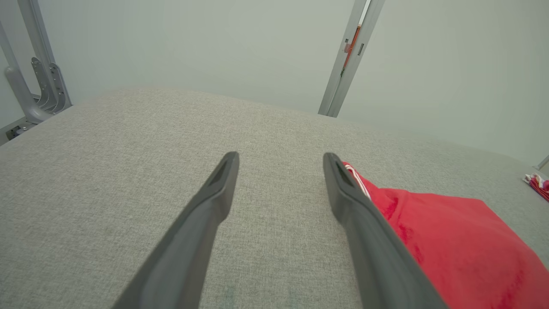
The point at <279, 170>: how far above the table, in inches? Approx. 0.0 inches.
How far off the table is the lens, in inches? Approx. 7.3 inches.
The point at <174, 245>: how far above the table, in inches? Approx. 4.8 inches.
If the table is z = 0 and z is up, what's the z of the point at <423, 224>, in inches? Approx. 0.9 inches.
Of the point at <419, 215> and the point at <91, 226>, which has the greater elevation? The point at <419, 215>.
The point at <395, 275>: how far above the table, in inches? Approx. 5.2 inches.
